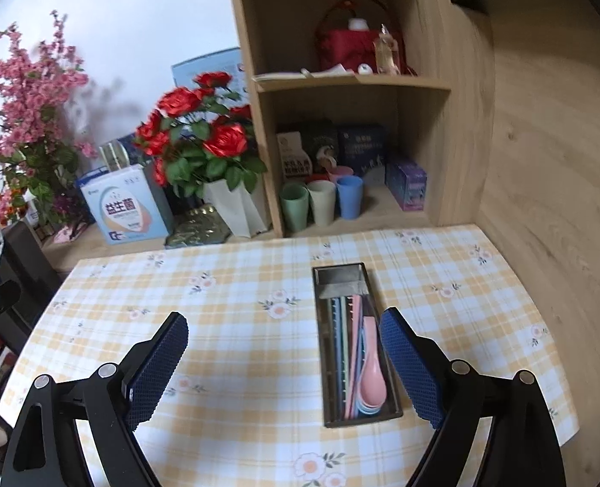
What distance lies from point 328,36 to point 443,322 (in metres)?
0.720

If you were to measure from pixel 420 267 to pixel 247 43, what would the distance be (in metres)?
0.552

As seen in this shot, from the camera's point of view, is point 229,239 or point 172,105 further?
point 229,239

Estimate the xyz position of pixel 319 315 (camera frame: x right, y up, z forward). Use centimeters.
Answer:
(3.0, -10.8, 38.6)

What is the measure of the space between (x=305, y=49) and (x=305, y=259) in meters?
0.623

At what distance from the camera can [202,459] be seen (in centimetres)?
24.5

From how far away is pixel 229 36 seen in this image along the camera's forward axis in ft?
2.067

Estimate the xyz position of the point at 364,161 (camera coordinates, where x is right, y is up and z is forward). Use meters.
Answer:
(0.210, 0.263, 0.812)

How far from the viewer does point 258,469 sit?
0.237 m

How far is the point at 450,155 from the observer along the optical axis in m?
0.512

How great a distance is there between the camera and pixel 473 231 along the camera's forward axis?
580mm

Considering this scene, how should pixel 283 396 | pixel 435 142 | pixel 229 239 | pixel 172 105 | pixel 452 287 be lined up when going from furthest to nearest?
pixel 229 239
pixel 435 142
pixel 452 287
pixel 172 105
pixel 283 396

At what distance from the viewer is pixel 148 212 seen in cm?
69.3

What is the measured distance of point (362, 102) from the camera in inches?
29.50

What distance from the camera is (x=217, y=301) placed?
484mm

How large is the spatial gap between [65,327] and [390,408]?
0.700 meters

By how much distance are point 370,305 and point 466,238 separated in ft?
1.167

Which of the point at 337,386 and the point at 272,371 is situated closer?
the point at 337,386

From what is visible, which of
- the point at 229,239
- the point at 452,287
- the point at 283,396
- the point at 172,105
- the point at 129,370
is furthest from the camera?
the point at 229,239

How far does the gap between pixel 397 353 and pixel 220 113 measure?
0.497 meters

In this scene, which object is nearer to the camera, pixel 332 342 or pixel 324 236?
pixel 332 342

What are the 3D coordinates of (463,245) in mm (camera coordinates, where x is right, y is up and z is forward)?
(388, -4, 541)

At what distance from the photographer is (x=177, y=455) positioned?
0.245 meters
